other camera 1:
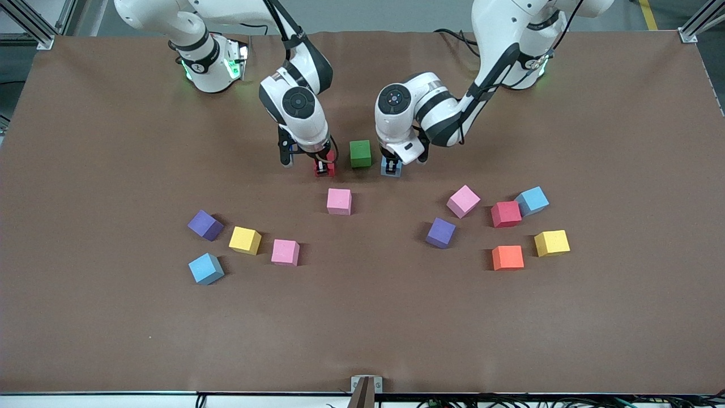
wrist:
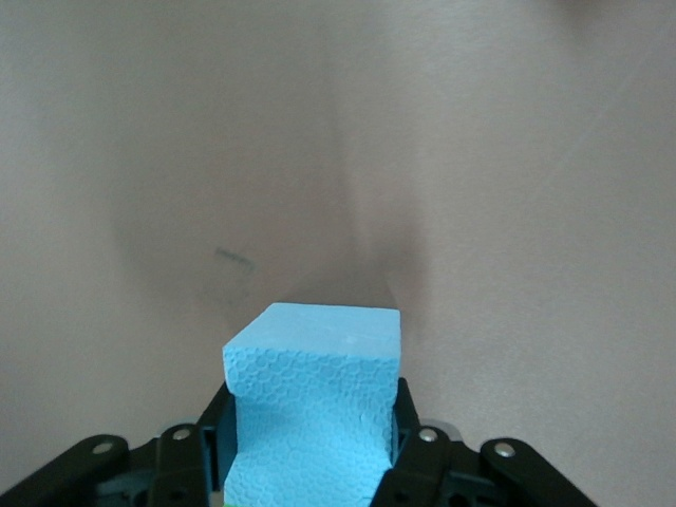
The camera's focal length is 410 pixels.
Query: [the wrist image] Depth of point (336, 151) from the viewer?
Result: around 18.3 centimetres
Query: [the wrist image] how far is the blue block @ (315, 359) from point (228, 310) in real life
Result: around 8.1 centimetres
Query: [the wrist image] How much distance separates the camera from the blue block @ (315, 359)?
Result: around 13.0 centimetres
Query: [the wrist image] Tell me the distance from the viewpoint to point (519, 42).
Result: around 16.9 centimetres
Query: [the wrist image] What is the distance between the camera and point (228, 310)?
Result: around 19.6 centimetres
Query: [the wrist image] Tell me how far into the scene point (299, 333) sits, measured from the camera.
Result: around 14.7 centimetres
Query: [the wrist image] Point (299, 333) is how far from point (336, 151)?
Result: around 8.3 centimetres
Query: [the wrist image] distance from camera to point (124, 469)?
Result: around 10.7 centimetres
